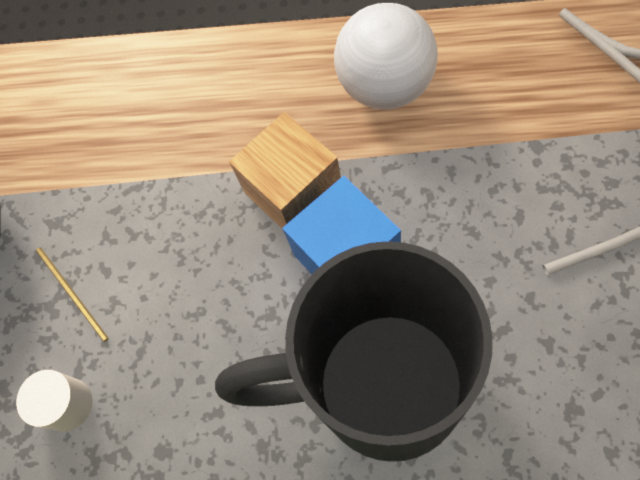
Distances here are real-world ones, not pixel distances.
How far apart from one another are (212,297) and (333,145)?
4.35 inches

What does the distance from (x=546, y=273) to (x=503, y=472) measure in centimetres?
10.1

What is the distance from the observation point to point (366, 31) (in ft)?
1.15

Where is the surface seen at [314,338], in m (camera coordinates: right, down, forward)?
(-0.002, 0.042, 0.291)

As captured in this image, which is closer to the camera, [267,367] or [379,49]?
[267,367]

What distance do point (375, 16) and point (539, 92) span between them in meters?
0.11

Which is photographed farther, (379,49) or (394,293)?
(379,49)

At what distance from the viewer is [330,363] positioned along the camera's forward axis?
1.120 ft

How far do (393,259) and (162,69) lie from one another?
234 mm

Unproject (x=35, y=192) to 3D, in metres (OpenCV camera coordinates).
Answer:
(-0.167, -0.028, 0.400)

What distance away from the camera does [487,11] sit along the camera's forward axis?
0.41m

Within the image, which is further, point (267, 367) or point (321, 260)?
point (321, 260)

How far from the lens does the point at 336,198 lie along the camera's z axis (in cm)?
33.3

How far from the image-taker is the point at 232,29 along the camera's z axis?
0.43 m

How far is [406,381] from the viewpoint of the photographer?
33.4 cm

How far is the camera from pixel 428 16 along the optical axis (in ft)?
1.36

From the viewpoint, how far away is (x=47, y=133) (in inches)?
16.37
